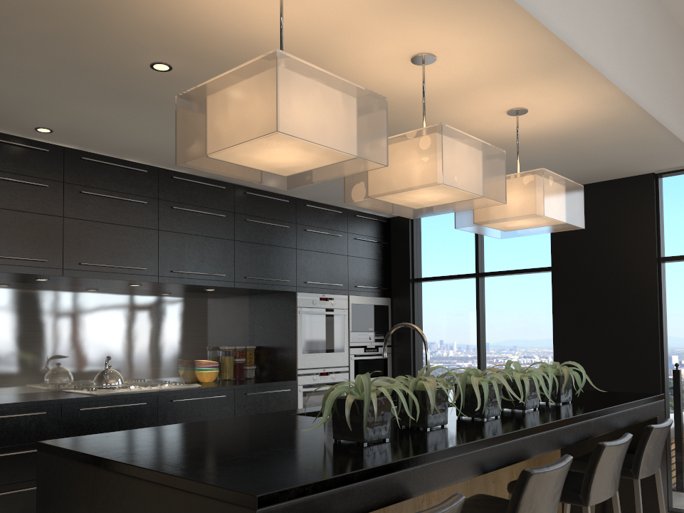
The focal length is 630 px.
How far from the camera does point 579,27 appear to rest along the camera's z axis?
3064 millimetres

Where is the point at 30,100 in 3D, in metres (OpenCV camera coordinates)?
(-1.71, -0.85, 3.55)

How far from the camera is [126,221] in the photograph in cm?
460

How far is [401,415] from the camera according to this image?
7.86 ft

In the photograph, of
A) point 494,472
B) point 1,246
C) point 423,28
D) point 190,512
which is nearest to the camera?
point 190,512

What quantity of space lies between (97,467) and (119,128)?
2666mm

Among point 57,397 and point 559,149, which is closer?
point 57,397

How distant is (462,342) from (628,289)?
5.60ft

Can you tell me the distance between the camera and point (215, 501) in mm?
1457

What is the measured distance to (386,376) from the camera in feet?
21.8

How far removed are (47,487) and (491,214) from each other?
253 cm

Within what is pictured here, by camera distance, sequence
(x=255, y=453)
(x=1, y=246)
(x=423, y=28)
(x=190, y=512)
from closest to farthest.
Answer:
1. (x=190, y=512)
2. (x=255, y=453)
3. (x=423, y=28)
4. (x=1, y=246)

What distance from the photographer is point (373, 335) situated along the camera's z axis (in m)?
6.56

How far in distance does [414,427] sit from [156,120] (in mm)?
2517

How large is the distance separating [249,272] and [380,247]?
1.84 m

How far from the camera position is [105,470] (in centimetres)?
181

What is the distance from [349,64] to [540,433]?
6.28 ft

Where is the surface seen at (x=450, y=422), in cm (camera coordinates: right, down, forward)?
(44, 68, 250)

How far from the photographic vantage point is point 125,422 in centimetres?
442

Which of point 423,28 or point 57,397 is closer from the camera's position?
point 423,28

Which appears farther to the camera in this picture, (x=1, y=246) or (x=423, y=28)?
(x=1, y=246)

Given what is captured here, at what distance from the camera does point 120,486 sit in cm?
175

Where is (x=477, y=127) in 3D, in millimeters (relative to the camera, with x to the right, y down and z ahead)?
(854, -808, 4044)
